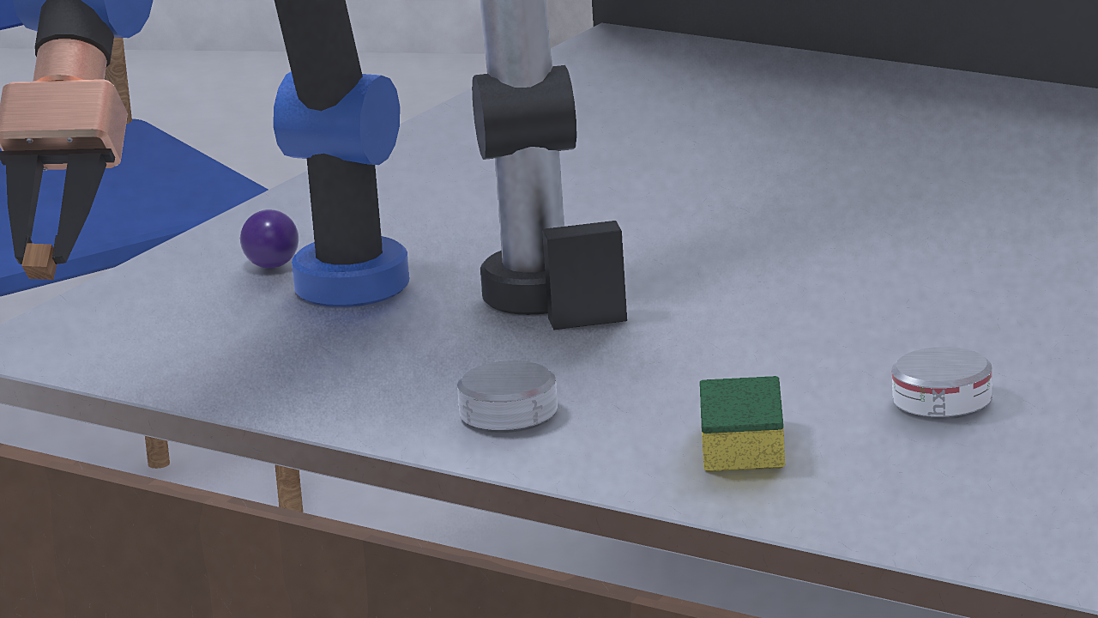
Operator: Depth-wise, which is further back, the ball @ column 269, row 239 or the spot at column 26, row 604?
(A) the ball @ column 269, row 239
(B) the spot at column 26, row 604
Robot: A
Operator: Distance of the can @ column 507, row 396 from the lens?
(A) 1.46 m
(B) 3.18 m
(C) 0.67 m
(D) 6.92 m
Robot: B
Operator: Any idea how far the sponge @ column 742, row 424 is from the ball @ column 269, row 239?
(A) 0.43 m
(B) 0.68 m
Robot: B
Operator: How far does the spot at column 121, row 124 lie from the point of view of this shot?
(A) 3.09 m
(B) 1.99 m
Robot: A
Operator: Which is farther out, the block @ column 39, row 262 or the spot at column 79, row 310?
(A) the spot at column 79, row 310
(B) the block @ column 39, row 262
Robot: A
